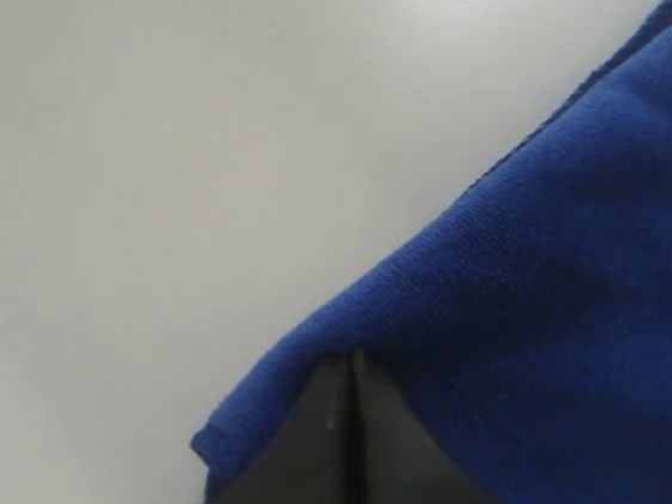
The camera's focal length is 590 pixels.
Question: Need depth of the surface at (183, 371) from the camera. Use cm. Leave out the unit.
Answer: 14.5

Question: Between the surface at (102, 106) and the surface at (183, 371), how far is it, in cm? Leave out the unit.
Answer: 7.7

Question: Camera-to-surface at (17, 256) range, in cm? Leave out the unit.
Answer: 15.3

